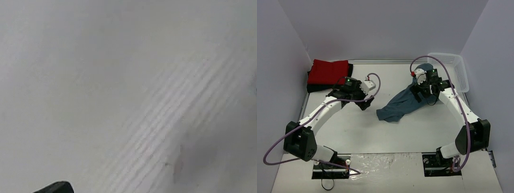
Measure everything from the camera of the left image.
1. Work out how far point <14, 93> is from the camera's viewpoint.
0.306 meters
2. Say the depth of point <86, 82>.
0.292 meters
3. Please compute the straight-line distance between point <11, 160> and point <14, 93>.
0.052 meters
